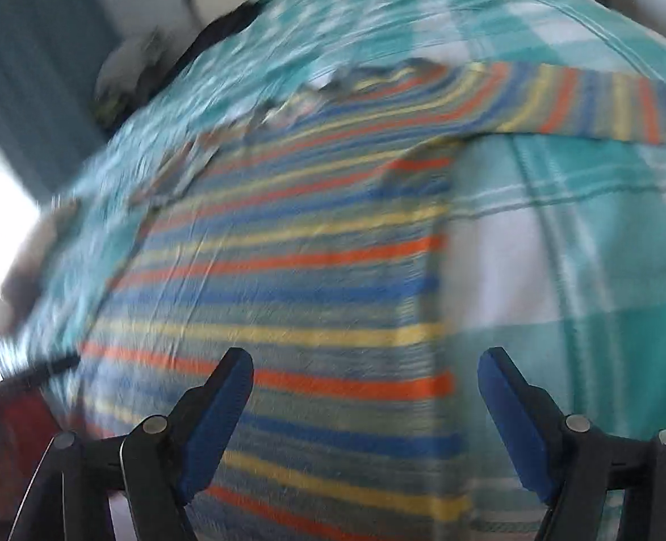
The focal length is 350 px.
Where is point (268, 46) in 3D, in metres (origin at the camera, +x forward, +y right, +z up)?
(1.001, -0.238, 0.756)

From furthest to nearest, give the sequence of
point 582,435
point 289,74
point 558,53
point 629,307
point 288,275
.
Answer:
1. point 289,74
2. point 558,53
3. point 288,275
4. point 629,307
5. point 582,435

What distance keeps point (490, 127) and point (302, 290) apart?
7.84 inches

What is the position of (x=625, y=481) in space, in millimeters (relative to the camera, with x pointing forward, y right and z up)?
(48, 66, -51)

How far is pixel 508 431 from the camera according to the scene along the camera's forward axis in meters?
0.080

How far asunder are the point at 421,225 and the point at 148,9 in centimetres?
271.0

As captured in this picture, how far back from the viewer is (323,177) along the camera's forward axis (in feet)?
0.955

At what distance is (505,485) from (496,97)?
0.314 meters

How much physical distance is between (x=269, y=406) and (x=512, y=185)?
0.204 metres

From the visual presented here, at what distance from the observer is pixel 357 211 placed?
0.242 m

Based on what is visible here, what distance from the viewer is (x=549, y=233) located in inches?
6.69

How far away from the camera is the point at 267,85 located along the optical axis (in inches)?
22.22

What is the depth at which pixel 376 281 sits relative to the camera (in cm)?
19.8

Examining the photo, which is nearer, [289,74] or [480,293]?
[480,293]

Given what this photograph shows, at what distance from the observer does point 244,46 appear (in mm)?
1250

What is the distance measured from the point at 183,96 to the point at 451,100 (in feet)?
3.560

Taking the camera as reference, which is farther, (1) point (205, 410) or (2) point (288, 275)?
(2) point (288, 275)

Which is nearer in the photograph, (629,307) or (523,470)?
(523,470)

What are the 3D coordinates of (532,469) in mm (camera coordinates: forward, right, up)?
(62, 46, -48)

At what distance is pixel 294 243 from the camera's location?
0.249m

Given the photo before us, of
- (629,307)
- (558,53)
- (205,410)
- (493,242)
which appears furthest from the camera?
(558,53)

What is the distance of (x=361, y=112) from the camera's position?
1.129 feet

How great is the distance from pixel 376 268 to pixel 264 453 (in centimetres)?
12.3
